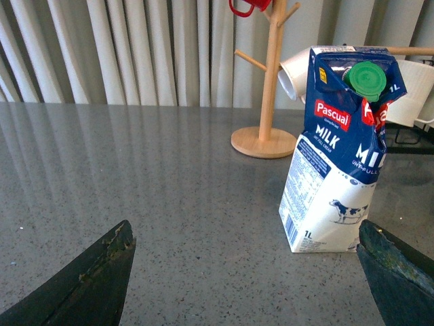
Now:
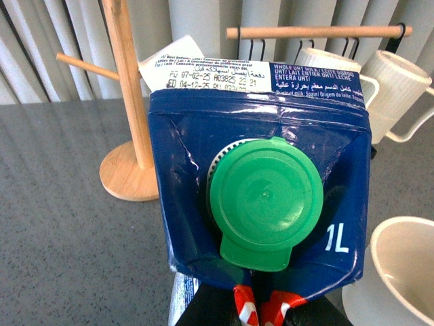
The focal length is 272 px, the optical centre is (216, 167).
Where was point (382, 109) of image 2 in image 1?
out of view
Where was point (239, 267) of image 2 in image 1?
on the gripper
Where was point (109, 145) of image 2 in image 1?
[230, 130]
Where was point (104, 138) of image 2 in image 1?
[225, 126]
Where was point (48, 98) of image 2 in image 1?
[177, 103]
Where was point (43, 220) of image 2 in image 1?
[197, 161]
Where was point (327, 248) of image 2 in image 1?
moved
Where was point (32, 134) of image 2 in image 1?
[174, 121]
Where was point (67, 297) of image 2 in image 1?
[227, 196]
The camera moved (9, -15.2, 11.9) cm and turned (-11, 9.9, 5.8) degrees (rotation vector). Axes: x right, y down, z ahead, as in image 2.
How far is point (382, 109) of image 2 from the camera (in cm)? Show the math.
Match in image 1: out of view, so can't triangulate
Estimated depth ≈ 32.1 cm
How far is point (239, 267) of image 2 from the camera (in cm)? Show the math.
Match in image 1: it moves with the camera, so can't triangulate
Estimated depth ≈ 7.1 cm
